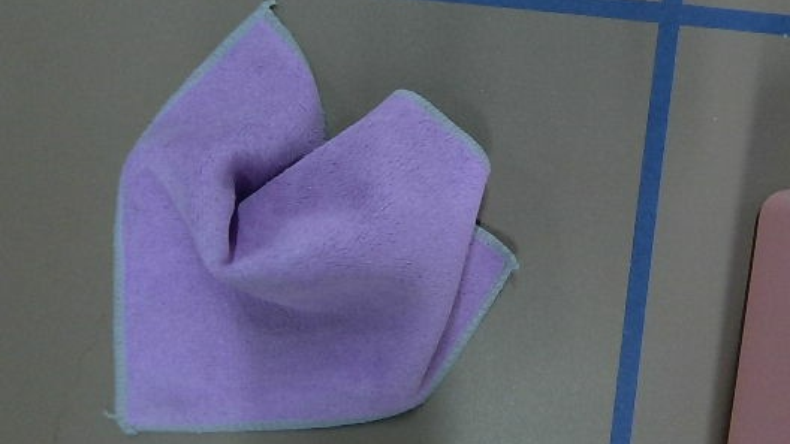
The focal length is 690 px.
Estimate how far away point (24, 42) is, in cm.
34.5
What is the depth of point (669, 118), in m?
0.340
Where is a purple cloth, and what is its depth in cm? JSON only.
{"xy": [307, 280], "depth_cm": 28.6}
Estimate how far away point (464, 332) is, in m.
0.344
